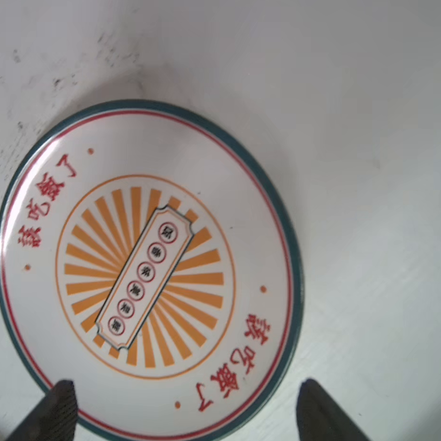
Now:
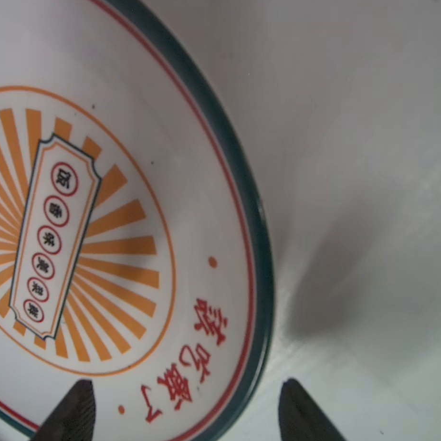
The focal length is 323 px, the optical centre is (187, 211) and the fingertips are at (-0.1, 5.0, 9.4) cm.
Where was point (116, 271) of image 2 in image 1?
[192, 296]
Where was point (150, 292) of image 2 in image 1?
[214, 311]
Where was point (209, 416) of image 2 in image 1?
[249, 399]
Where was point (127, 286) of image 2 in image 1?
[197, 306]
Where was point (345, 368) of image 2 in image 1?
[337, 367]
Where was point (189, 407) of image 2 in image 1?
[235, 394]
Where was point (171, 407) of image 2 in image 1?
[221, 396]
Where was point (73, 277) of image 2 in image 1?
[158, 299]
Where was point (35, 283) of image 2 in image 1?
[125, 303]
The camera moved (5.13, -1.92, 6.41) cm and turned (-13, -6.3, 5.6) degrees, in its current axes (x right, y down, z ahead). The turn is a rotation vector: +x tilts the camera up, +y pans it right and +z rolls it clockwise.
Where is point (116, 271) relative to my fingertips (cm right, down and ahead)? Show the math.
Same point in image 1: (192, 296)
Lens distortion: small
With the camera's turn undone = (192, 296) rotated by (13, 6.3, -5.6) degrees = (232, 219)
Shift in x = 232 - 116 = 116 px
Pixels from centre = 232 - 187 = 45 px
Depth = (focal length * move right - pixels from centre * move ahead) / shift = (323 * 5.13 - 45 * 6.41) / 116 = (1656.99 - 288.45) / 116 = 1368.54 / 116 = 11.8 cm
Right of the camera: about -2.6 cm
Down from the camera: about 2.0 cm
From the fingertips = (right, down, depth) - fingertips = (-2.6, 2.0, 11.8) - (-0.1, 5.0, 9.4) = (-2.5, -3.0, 2.4) cm
Would closing now pinch that exact spot? no
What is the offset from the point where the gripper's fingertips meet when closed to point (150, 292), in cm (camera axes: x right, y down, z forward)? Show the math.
Same point in image 1: (214, 311)
Lens distortion: small
With the camera's turn undone = (214, 311) rotated by (13, 6.3, -5.6) degrees = (254, 231)
Shift in x = 254 - 150 = 104 px
Pixels from centre = 254 - 187 = 67 px
Depth = (focal length * move right - pixels from centre * move ahead) / shift = (323 * 5.13 - 67 * 6.41) / 104 = (1656.99 - 429.47) / 104 = 1227.52 / 104 = 11.8 cm
Right of the camera: about -1.4 cm
Down from the camera: about 2.8 cm
From the fingertips = (right, down, depth) - fingertips = (-1.4, 2.8, 11.8) - (-0.1, 5.0, 9.4) = (-1.3, -2.2, 2.4) cm
Would closing now pinch that exact spot? no
